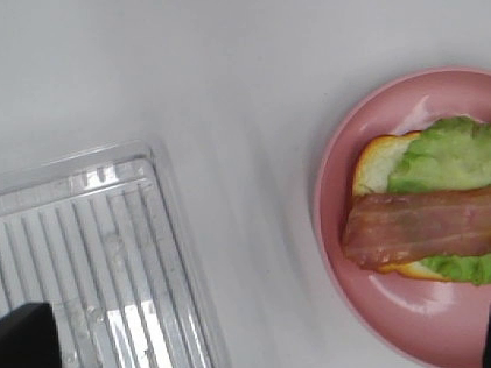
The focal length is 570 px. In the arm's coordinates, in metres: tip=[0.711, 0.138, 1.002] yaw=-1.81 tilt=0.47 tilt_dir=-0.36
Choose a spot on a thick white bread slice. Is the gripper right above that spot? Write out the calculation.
Thick white bread slice: at (384, 150)
Spot straight below the gripper: (238, 273)
Gap right in the image ≈ 0.098 m
Gap up in the image ≈ 0.085 m
Image right, in the arm's axes = (cos(yaw), sin(yaw)) = (cos(-1.81), sin(-1.81)) = (-0.237, -0.972)
Image up, in the arm's axes = (-sin(yaw), cos(yaw)) = (0.972, -0.237)
Move = gap right × image right + gap up × image up = 0.098 × (-0.237, -0.972) + 0.085 × (0.972, -0.237) = (0.059, -0.115) m
Goal = tip + move = (0.711, 0.138) + (0.059, -0.115) = (0.770, 0.023) m
Length of the move = √(0.059² + (-0.115)²) = 0.129 m
Lined up (within 0.02 m)? 0.129 ≥ 0.02, so no
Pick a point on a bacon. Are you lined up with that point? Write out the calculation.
Bacon: at (394, 228)
Spot straight below the gripper: (238, 273)
Gap right in the image ≈ 0.101 m
Gap up in the image ≈ 0.032 m
Image right, in the arm's axes = (cos(yaw), sin(yaw)) = (cos(-1.81), sin(-1.81)) = (-0.237, -0.972)
Image up, in the arm's axes = (-sin(yaw), cos(yaw)) = (0.972, -0.237)
Move = gap right × image right + gap up × image up = 0.101 × (-0.237, -0.972) + 0.032 × (0.972, -0.237) = (0.007, -0.106) m
Goal = tip + move = (0.711, 0.138) + (0.007, -0.106) = (0.718, 0.032) m
Length of the move = √(0.007² + (-0.106)²) = 0.106 m
Lined up (within 0.02 m)? 0.106 ≥ 0.02, so no
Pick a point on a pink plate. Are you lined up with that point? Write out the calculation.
Pink plate: at (430, 319)
Spot straight below the gripper: (238, 273)
Gap right in the image ≈ 0.133 m
Gap up in the image ≈ -0.030 m
Image right, in the arm's axes = (cos(yaw), sin(yaw)) = (cos(-1.81), sin(-1.81)) = (-0.237, -0.972)
Image up, in the arm's axes = (-sin(yaw), cos(yaw)) = (0.972, -0.237)
Move = gap right × image right + gap up × image up = 0.133 × (-0.237, -0.972) + (-0.030) × (0.972, -0.237) = (-0.061, -0.122) m
Goal = tip + move = (0.711, 0.138) + (-0.061, -0.122) = (0.650, 0.016) m
Length of the move = √((-0.061)² + (-0.122)²) = 0.136 m
Lined up (within 0.02 m)? 0.136 ≥ 0.02, so no
